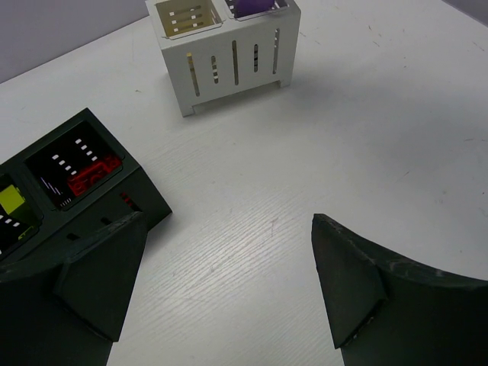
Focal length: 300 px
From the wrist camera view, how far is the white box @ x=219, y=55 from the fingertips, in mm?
319 millimeters
